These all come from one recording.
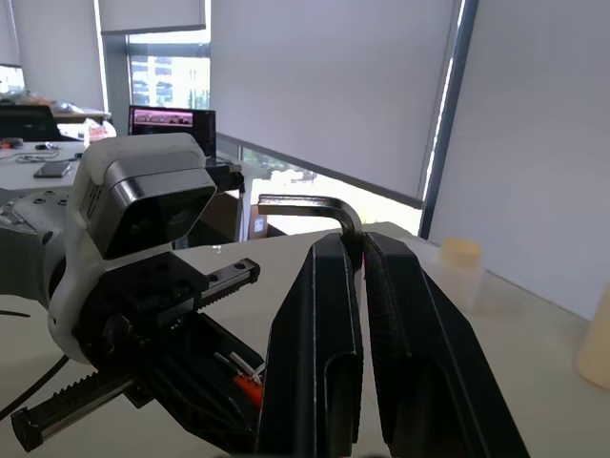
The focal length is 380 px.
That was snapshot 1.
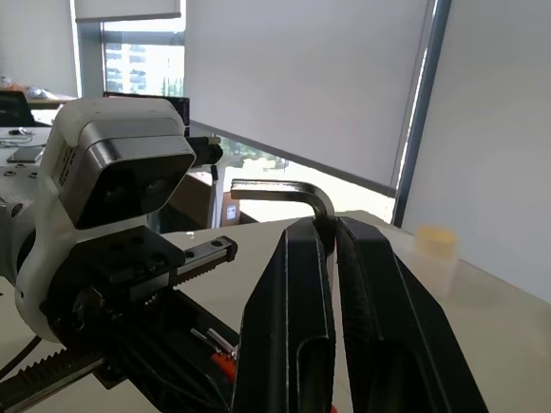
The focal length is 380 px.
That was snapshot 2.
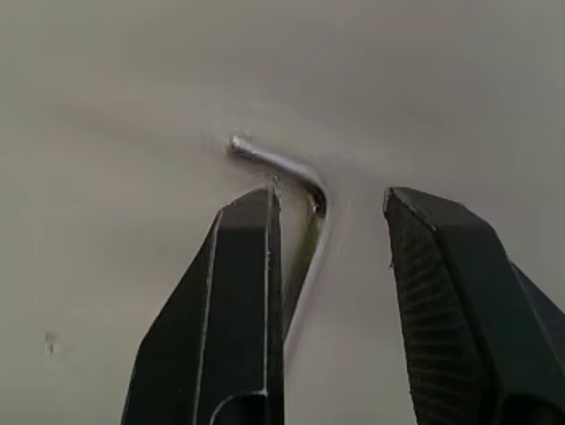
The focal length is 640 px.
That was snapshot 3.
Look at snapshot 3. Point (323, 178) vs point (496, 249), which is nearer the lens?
Point (496, 249).
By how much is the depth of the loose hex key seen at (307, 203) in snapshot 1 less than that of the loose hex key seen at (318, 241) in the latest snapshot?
42 mm.
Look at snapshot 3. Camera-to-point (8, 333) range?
129 mm.
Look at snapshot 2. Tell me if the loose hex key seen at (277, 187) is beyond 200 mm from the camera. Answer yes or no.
No.
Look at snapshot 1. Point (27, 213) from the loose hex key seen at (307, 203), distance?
179 mm.
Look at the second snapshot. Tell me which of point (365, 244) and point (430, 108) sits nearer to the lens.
Point (365, 244).
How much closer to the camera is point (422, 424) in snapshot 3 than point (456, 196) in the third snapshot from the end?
836 mm.
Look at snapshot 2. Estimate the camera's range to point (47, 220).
136 mm.
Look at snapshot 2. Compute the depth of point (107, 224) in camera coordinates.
149 mm.
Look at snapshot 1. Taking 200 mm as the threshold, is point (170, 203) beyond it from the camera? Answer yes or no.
No.
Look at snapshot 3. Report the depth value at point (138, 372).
64 mm.
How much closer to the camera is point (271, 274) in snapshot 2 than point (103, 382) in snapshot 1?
77 mm.
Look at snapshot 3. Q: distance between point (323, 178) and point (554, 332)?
87 mm.
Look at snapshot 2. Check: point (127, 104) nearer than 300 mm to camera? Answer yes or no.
Yes.
